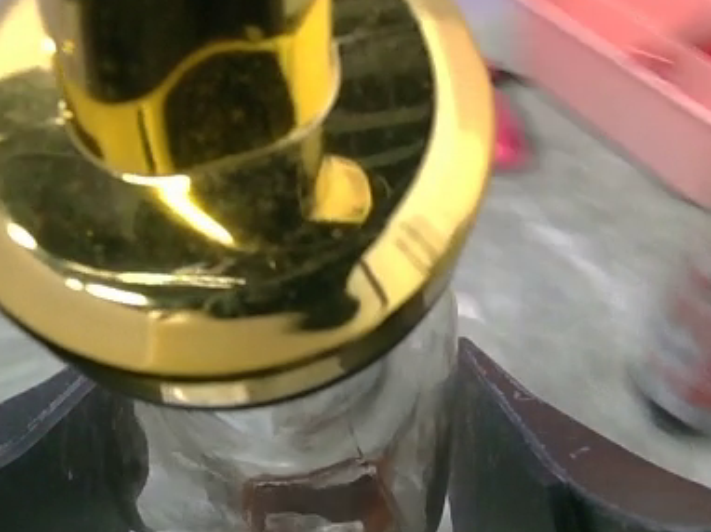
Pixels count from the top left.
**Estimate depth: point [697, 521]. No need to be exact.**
6 cm

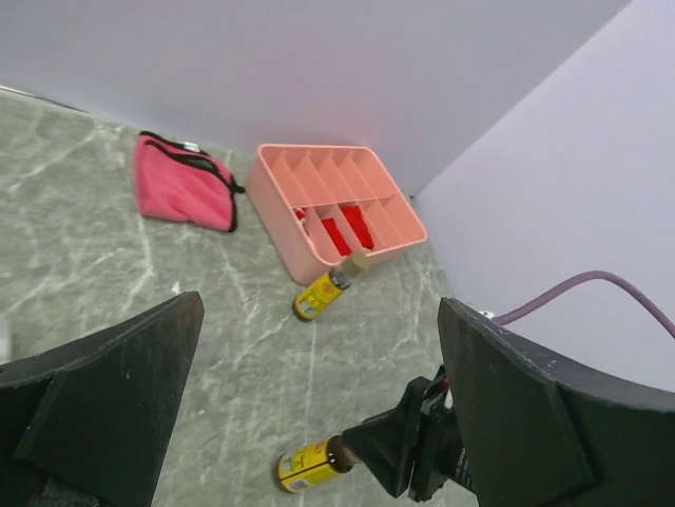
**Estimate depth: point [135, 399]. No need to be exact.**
10 cm

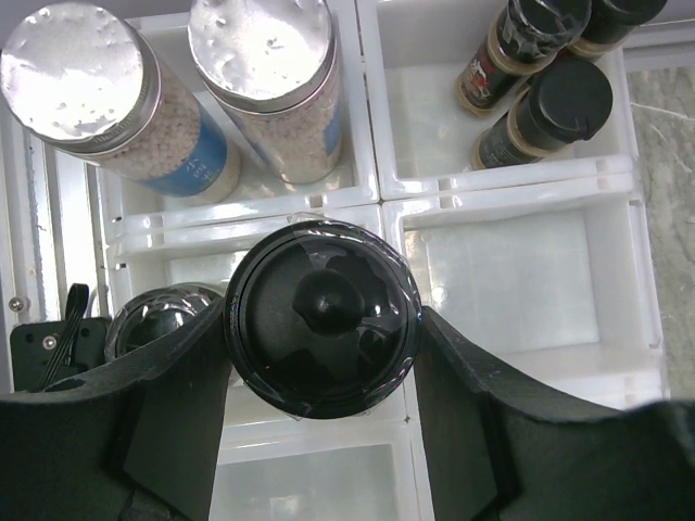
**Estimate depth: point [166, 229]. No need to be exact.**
23 cm

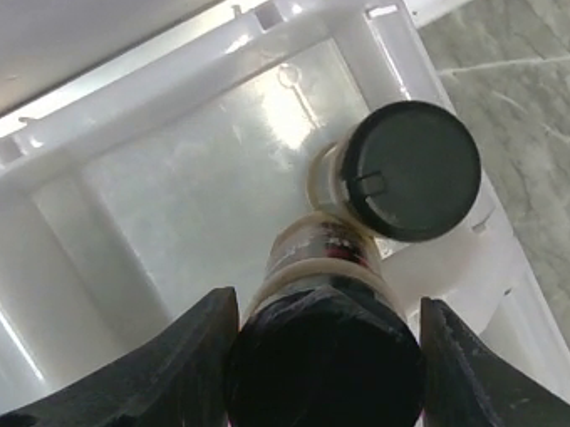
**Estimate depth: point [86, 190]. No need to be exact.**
29 cm

